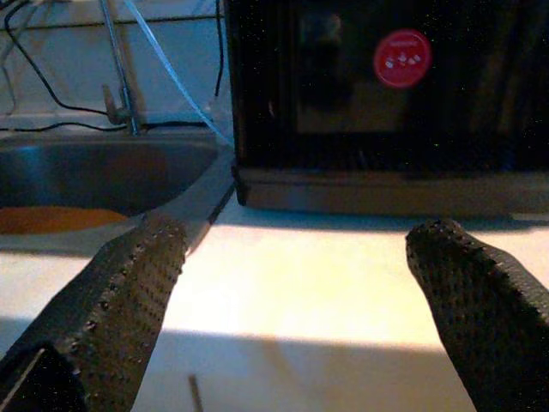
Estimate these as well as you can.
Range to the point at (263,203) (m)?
It's roughly 0.297 m from the lens.
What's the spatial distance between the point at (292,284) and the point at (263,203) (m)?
Roughly 0.094 m.
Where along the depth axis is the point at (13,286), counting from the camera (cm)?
It's 22.9 cm away.
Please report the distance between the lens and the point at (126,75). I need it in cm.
Roughly 62.8 cm.
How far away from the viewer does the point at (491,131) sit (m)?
The point at (491,131) sits about 0.294 m away.
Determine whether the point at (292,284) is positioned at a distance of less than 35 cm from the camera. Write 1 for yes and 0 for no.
1
